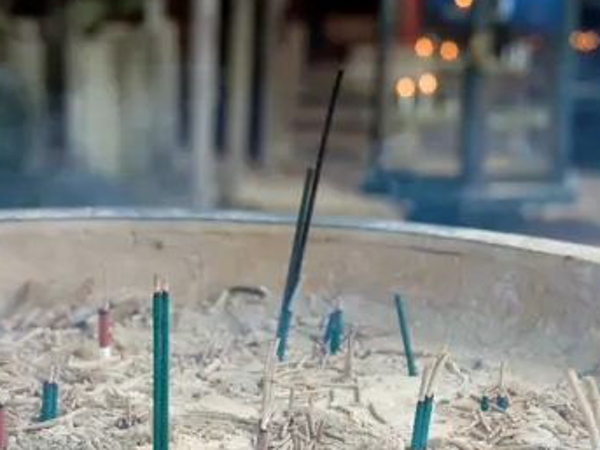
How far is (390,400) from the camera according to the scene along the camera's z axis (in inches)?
123

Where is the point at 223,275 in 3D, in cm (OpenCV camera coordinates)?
(-23, 15, 390)

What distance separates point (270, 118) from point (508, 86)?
3.06 metres

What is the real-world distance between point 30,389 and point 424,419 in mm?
979

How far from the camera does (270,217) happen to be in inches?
157

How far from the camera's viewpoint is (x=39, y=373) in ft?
10.5

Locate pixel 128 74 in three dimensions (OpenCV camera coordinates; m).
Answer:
(-1.17, -1.03, 8.82)

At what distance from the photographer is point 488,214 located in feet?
26.0

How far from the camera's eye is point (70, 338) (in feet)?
11.6

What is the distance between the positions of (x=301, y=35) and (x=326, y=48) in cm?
44

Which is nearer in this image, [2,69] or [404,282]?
[404,282]

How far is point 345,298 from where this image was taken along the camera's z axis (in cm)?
384

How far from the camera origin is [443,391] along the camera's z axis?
3.21 metres

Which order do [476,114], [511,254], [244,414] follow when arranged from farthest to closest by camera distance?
[476,114], [511,254], [244,414]

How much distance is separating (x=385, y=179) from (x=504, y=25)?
3.83 feet

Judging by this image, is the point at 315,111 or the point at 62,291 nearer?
the point at 62,291

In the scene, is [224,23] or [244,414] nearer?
[244,414]

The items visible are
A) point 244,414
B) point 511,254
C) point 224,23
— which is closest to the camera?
point 244,414

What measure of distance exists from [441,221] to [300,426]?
5008 millimetres

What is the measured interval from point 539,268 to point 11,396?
144cm

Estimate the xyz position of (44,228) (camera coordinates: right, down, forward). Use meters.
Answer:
(-0.76, 0.01, 3.81)

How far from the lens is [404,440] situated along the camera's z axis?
2.81 meters

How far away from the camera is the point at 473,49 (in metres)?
7.42
